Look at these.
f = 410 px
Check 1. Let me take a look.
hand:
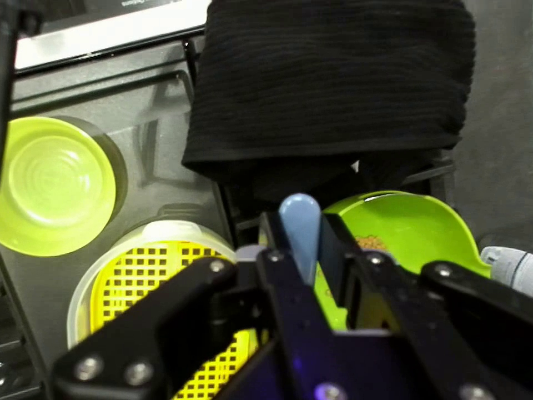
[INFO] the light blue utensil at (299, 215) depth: 16.6 centimeters
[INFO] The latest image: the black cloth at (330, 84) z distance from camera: 29.5 centimeters
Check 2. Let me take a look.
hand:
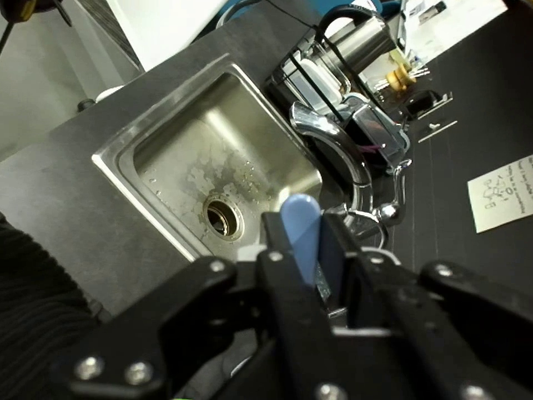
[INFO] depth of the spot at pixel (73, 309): 23.5 centimeters
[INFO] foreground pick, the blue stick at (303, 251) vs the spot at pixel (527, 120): the blue stick at (303, 251)
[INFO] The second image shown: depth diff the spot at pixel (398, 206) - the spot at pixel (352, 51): -50.7 centimeters
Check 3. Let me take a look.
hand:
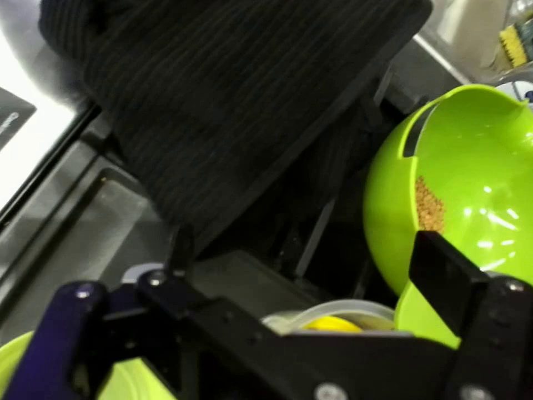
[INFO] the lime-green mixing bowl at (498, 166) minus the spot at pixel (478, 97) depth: 5.0 centimeters
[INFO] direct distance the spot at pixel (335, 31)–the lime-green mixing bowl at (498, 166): 22.8 centimeters
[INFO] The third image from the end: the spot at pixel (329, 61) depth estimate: 29.4 centimeters
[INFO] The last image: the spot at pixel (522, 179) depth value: 36.4 centimeters
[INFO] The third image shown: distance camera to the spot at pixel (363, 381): 8.1 centimeters
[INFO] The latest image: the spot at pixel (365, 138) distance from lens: 34.9 centimeters
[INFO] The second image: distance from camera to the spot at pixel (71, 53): 169.4 centimeters
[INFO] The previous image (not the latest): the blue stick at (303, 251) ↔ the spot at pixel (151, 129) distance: 54.5 centimeters
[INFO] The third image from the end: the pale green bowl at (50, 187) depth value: 37.4 centimeters
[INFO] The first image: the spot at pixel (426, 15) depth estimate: 29.4 centimeters
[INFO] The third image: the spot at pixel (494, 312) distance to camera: 10.0 centimeters
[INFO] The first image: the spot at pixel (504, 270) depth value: 56.5 centimeters
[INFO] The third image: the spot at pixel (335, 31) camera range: 22.3 centimeters
